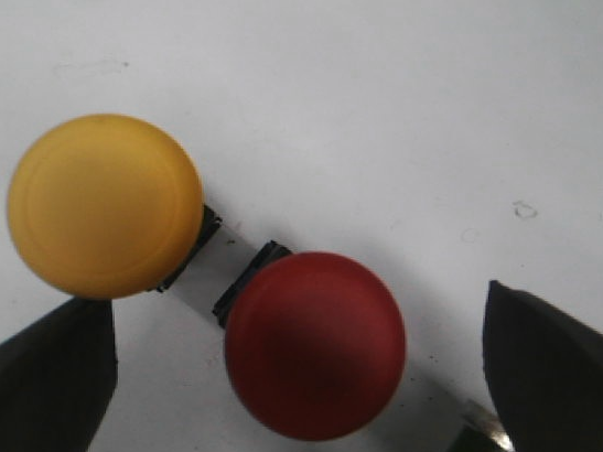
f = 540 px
<question>Which way would a fan aimed from the yellow button at column 106, row 205 at the red button at column 315, row 345 push the air, right or left as seen by the camera?</question>
<answer>right</answer>
<question>False or true: from the camera, it is false that the yellow button at column 106, row 205 is left of the red button at column 315, row 345?</question>
<answer>false</answer>
<question>Which of the yellow button at column 106, row 205 or the red button at column 315, row 345 leaves more empty space between itself and the top of the image?</question>
<answer>the red button</answer>
